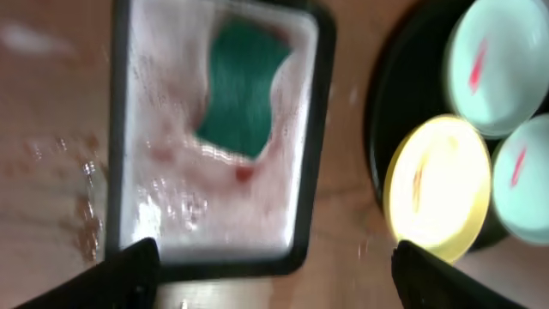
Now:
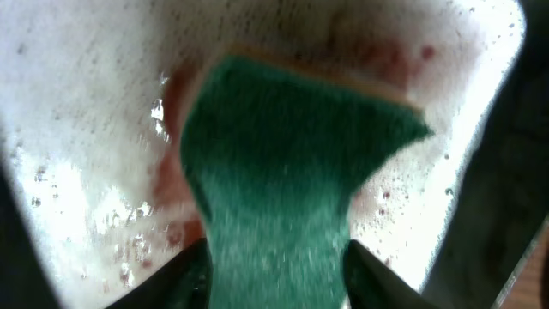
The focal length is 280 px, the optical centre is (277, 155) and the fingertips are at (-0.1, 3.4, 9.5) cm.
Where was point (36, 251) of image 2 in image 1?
[126, 97]
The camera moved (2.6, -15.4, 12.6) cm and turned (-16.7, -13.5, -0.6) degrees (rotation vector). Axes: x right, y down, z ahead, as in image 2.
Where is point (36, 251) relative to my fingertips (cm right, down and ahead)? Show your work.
In image 1: (126, 97)
Lens distortion: small
Without the rotation = (126, 97) rotated by (16.7, 13.5, 0.6) degrees = (193, 13)
Parallax in y = 13 - 251 = -238 px
Pixels from centre = 13 - 155 = -142 px
Depth = (focal length * move down - pixels from centre * move ahead) / parallax = (280 * (-15.4) - (-142) * 12.6) / (-238) = (-4312 - (-1789.2)) / (-238) = -2522.8 / (-238) = 10.6 cm
Right of the camera: about -9.3 cm
Down from the camera: about 3.7 cm
From the fingertips = (right, down, depth) - fingertips = (-9.3, 3.7, 10.6) - (-0.1, 3.4, 9.5) = (-9.2, 0.3, 1.1) cm
If I closed now, would that point be between the fingertips? no
